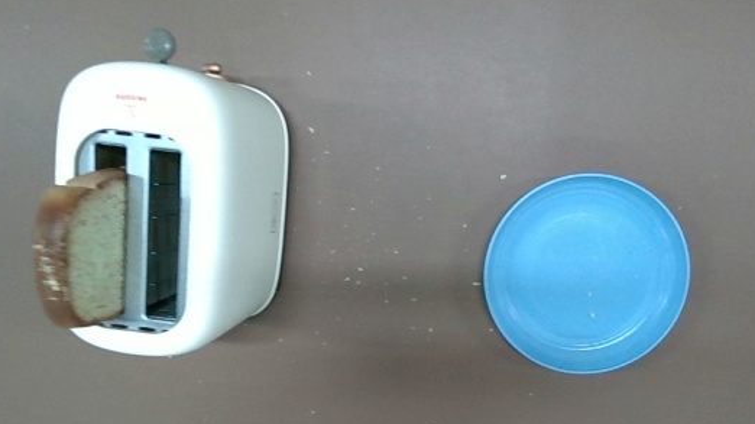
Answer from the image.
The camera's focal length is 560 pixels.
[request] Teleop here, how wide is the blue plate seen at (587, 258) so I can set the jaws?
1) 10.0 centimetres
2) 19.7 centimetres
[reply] 2)
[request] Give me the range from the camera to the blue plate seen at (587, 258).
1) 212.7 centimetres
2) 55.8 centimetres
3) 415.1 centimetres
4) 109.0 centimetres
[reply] 2)
